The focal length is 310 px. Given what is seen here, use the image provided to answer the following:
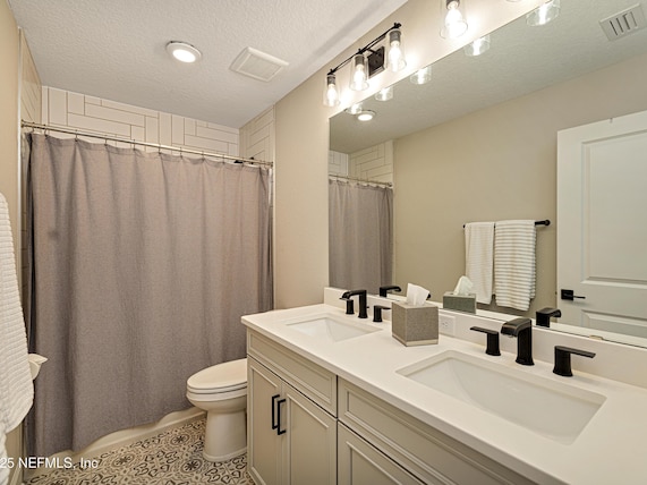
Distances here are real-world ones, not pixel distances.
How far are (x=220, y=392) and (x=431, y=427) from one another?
4.58 ft

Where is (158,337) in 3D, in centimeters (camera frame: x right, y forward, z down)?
(-108, 206, 62)

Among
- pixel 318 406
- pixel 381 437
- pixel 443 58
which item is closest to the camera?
pixel 381 437

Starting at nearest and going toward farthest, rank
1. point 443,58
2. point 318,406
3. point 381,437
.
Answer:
point 381,437, point 318,406, point 443,58

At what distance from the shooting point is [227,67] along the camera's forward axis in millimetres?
1935

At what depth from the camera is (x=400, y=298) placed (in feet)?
4.98

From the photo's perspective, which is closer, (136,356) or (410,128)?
(410,128)

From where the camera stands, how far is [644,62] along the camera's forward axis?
790mm

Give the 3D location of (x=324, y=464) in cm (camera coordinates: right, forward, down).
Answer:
(1, 101, 73)

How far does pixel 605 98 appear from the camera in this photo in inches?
33.8

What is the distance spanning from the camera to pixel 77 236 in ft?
6.02

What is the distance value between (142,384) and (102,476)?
18.4 inches

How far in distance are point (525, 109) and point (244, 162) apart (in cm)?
189

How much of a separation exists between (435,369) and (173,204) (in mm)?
1930

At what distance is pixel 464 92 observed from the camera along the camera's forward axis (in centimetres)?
123

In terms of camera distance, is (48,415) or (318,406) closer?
(318,406)

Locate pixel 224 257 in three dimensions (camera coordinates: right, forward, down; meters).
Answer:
(-0.73, 2.33, 0.11)

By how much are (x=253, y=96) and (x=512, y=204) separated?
196 cm

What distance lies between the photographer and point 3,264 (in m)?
0.94

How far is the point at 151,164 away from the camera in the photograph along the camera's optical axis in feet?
6.81

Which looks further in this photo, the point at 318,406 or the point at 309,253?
the point at 309,253

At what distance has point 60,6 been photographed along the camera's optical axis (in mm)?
1456

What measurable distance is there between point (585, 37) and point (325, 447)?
1.53m
